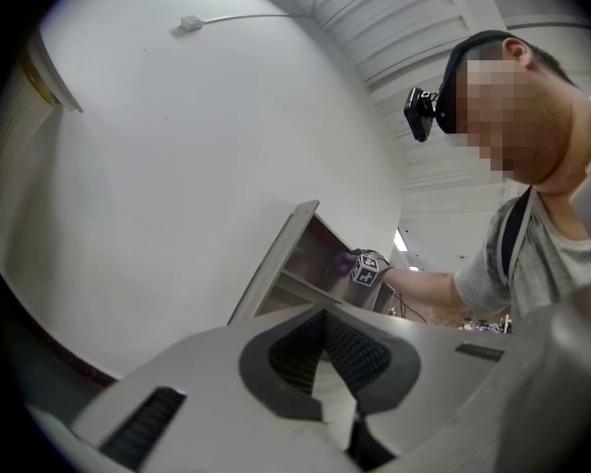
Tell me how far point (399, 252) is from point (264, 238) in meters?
4.154

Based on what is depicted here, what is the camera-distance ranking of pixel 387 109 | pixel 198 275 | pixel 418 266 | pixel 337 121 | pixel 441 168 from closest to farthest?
pixel 198 275
pixel 337 121
pixel 387 109
pixel 441 168
pixel 418 266

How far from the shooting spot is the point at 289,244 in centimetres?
45.7

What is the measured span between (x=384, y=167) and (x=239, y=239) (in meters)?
1.249

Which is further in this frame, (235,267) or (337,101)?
(337,101)

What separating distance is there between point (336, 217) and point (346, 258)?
0.242m

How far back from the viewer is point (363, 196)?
0.882 m

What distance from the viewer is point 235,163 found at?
1.546 ft

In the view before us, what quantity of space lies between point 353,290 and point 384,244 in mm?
507

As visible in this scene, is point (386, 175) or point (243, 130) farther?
point (386, 175)

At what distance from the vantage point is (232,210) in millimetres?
475

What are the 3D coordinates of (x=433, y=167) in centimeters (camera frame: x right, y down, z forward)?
(166.4, -84.6, 130.9)

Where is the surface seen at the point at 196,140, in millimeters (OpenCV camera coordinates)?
(-322, -303, 393)

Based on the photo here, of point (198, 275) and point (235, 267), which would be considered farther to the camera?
point (235, 267)

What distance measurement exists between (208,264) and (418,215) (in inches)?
116.18

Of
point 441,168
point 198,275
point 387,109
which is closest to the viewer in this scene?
point 198,275

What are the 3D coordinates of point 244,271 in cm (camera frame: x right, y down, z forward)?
(-17.3, 11.9, 50.1)

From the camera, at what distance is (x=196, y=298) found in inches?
16.37

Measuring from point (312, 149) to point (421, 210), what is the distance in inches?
94.57

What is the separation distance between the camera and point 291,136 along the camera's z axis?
1.927 feet

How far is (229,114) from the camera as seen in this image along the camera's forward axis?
439 millimetres

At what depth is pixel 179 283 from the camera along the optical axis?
1.278ft

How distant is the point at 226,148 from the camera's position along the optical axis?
449mm
